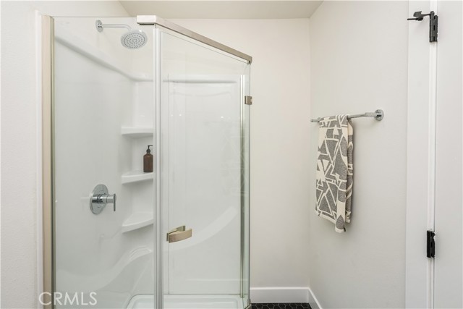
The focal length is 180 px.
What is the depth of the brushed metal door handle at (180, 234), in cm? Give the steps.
Edges: (166, 238), (192, 229)
True size ~ 12.9 cm
Size in pixels = sqrt((192 - 166)**2 + (238 - 229)**2) = 28 px
Depth = focal length * true size / size in pixels = 180 * 12.9 / 28 = 82.9 cm
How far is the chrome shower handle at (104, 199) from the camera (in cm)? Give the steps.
Edges: (98, 184), (98, 214)
True size ~ 18.6 cm
Size in pixels = 214 - 184 = 30 px
Depth = focal length * true size / size in pixels = 180 * 18.6 / 30 = 111.6 cm
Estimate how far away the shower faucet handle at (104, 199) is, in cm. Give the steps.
Edges: (98, 184), (98, 214)
True size ~ 18.6 cm
Size in pixels = 214 - 184 = 30 px
Depth = focal length * true size / size in pixels = 180 * 18.6 / 30 = 111.6 cm
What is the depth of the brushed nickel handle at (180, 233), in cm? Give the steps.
Edges: (166, 238), (192, 229)
True size ~ 12.9 cm
Size in pixels = sqrt((192 - 166)**2 + (238 - 229)**2) = 28 px
Depth = focal length * true size / size in pixels = 180 * 12.9 / 28 = 82.9 cm
